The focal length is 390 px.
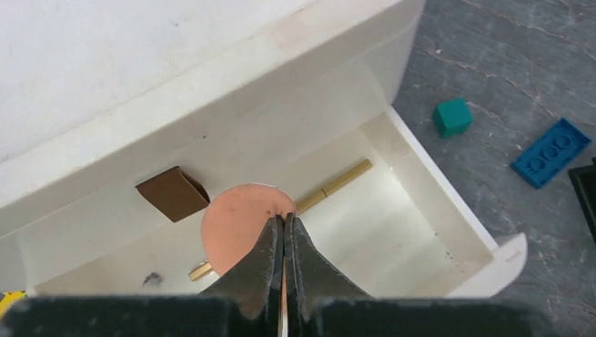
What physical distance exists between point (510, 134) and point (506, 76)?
0.199 ft

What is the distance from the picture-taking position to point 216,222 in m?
0.155

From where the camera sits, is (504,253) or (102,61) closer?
(102,61)

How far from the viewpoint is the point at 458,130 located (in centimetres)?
36.8

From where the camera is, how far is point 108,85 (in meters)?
0.149

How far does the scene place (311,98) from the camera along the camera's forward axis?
166 millimetres

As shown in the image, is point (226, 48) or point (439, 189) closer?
point (226, 48)

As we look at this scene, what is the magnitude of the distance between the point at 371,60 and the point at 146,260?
21.8 centimetres

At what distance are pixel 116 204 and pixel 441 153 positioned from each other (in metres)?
0.300

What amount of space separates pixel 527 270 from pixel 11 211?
0.367m

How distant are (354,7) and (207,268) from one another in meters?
0.205

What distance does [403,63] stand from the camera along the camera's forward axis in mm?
184

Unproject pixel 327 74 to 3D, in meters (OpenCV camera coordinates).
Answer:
(0.011, -0.037, 0.155)

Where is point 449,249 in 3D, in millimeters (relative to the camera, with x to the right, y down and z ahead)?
(102, 55, 266)

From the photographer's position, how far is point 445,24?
16.26 inches

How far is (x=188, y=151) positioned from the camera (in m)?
0.155

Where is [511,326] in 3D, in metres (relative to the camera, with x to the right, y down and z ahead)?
(0.018, 0.013, 0.033)

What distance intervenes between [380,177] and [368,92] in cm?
11.0

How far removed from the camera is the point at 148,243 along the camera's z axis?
0.288 metres

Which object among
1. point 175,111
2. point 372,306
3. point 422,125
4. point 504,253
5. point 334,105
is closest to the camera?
point 372,306

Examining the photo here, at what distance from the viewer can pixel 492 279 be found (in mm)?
201

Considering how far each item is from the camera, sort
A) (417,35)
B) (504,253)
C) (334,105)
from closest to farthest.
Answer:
(334,105) < (504,253) < (417,35)

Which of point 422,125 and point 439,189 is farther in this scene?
point 422,125
